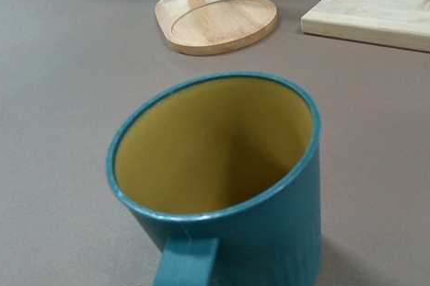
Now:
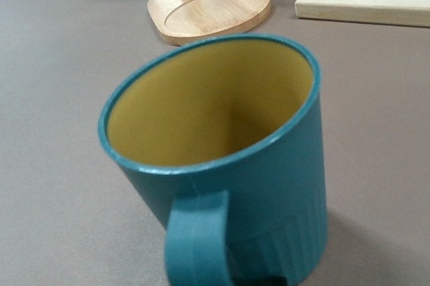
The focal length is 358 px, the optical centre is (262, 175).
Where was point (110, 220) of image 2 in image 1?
[112, 230]
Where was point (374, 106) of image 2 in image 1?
[372, 130]
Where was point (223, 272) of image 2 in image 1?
moved
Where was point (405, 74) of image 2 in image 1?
[405, 99]
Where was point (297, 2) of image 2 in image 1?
[304, 18]
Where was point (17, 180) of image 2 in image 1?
[20, 183]
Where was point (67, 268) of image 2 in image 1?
[68, 276]
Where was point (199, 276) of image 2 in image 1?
moved
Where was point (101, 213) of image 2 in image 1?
[103, 223]
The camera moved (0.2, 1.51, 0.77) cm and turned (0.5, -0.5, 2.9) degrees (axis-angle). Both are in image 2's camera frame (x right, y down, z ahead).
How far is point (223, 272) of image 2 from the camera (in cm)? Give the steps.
Same point in image 1: it moved, so can't triangulate
Depth ≈ 9.6 cm
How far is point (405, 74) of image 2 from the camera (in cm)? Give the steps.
Same point in image 1: (405, 99)
Lens distortion: small
With the camera's turn undone = (405, 99) rotated by (-0.5, 0.5, -2.9) degrees = (404, 95)
Parallax in y = 95 - 74 = 21 px
Pixels from centre = 95 - 175 = -80 px
Depth = (focal length · move down - pixels from centre · move ahead) / parallax = (358 · 1.51 - (-80) · 0.77) / 21 = (540.58 - (-61.6)) / 21 = 602.18 / 21 = 28.7 cm
